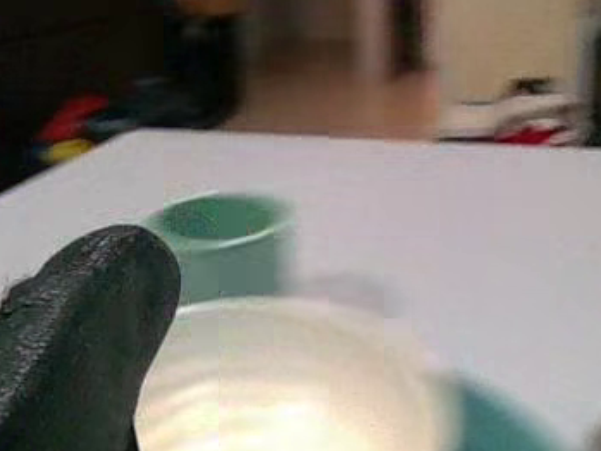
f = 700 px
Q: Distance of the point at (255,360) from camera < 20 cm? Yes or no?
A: no
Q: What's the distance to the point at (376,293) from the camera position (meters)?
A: about 0.469 m
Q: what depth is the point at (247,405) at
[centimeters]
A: about 29.8 cm
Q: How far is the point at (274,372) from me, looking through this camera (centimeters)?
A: about 30.3 cm
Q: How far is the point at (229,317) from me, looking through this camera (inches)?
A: about 12.3 in
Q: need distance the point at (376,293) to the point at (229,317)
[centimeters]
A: about 17.8 cm
